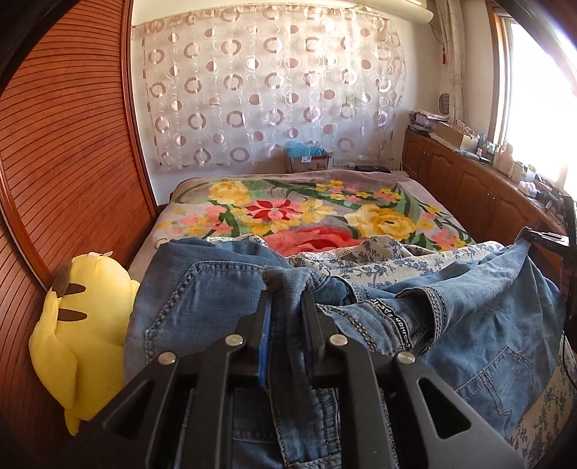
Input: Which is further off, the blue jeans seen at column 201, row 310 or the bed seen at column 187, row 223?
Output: My answer is the bed.
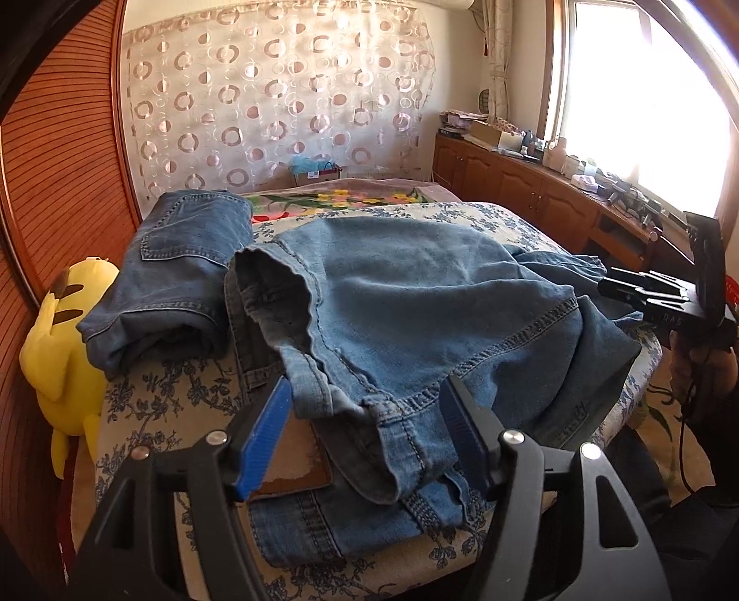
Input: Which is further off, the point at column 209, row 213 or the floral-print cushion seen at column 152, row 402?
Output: My answer is the point at column 209, row 213.
